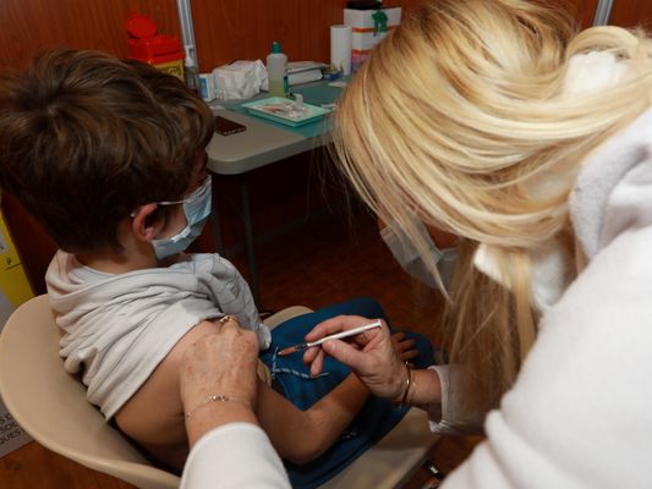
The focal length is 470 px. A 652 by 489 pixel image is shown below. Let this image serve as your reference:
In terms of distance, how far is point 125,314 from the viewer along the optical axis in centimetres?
69

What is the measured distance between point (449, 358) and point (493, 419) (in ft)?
1.60

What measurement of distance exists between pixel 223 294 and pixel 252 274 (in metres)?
0.87

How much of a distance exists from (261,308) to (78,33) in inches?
48.3

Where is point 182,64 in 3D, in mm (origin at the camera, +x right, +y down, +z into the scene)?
(-524, -660, 1703)

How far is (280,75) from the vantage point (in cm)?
186

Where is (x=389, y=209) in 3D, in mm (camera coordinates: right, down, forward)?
(89, -49, 656)

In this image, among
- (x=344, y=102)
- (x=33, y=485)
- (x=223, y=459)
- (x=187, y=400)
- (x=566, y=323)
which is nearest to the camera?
(x=566, y=323)

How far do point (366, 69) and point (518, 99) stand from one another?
0.23m

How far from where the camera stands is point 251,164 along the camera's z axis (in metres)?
1.36

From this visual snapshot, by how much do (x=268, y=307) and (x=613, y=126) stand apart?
5.67ft

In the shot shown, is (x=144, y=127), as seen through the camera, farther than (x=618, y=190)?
Yes

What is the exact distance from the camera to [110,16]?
1582 mm

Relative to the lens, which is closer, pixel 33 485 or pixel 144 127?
pixel 144 127

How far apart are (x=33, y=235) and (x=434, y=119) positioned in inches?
63.4

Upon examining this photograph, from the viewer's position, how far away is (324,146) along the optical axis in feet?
5.18

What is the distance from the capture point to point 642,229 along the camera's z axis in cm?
40

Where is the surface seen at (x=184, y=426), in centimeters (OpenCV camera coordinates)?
(-20, 26, 66)

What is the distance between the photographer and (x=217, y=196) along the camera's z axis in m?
2.12

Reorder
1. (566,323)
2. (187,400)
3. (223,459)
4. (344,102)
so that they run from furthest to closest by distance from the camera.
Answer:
(344,102) > (187,400) > (223,459) > (566,323)

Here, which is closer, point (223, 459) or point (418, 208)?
point (223, 459)

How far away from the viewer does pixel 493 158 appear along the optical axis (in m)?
0.55

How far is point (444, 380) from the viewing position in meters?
0.88
